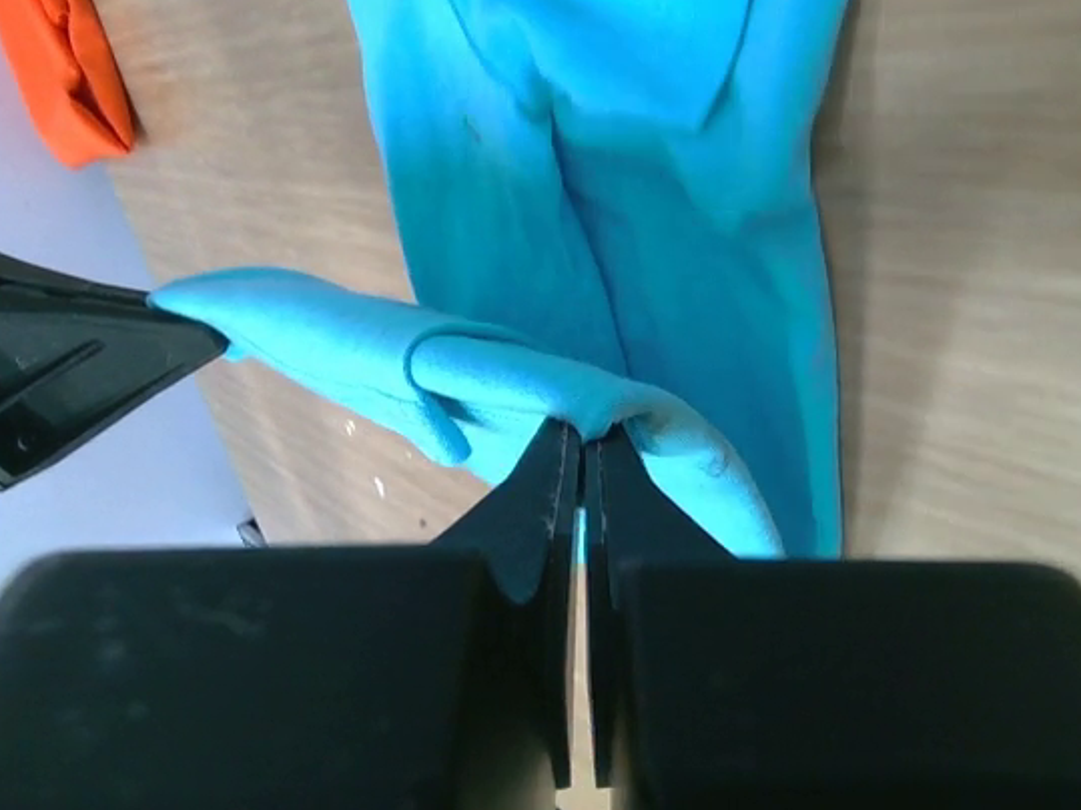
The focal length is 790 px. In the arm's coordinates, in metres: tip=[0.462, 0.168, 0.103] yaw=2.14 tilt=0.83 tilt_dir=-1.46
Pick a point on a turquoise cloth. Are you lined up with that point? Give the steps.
Turquoise cloth: pixel (598, 39)
Where the gripper would land if lowered straight down: (808, 295)
Gap right in the picture ≈ -0.067 m
Gap up in the picture ≈ 0.053 m
Picture right, in the arm's axes = (cos(yaw), sin(yaw)) = (cos(2.14), sin(2.14)) = (-0.539, 0.842)
Picture up, in the arm's axes = (-sin(yaw), cos(yaw)) = (-0.842, -0.539)
Move = gap right · picture right + gap up · picture up = -0.067 · (-0.539, 0.842) + 0.053 · (-0.842, -0.539) = (-0.009, -0.085) m
Goal = tip + move = (0.462, 0.168) + (-0.009, -0.085) = (0.453, 0.083) m
Length of the move = √((-0.009)² + (-0.085)²) = 0.085 m
Lined up (within 0.02 m)? 0.085 ≥ 0.02, so no
